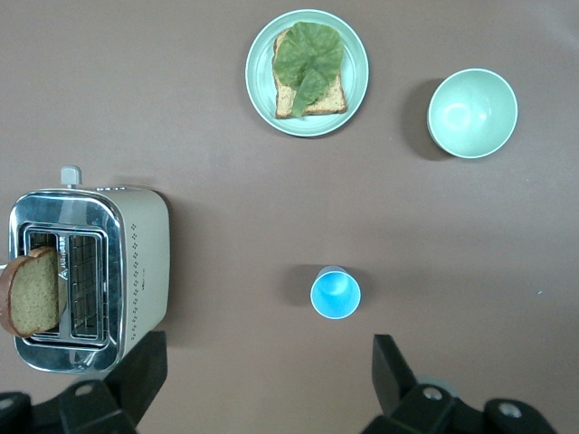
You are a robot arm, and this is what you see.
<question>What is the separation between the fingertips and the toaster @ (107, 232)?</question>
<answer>~36.8 centimetres</answer>
